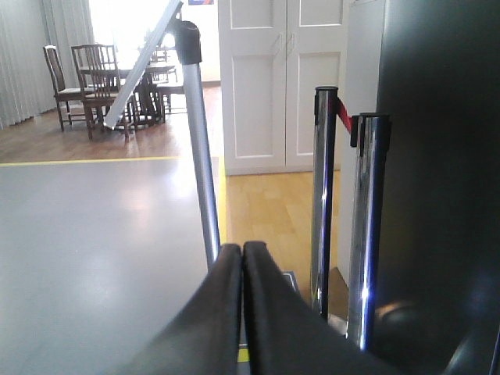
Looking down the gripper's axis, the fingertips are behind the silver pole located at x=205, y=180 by fourteen inches.
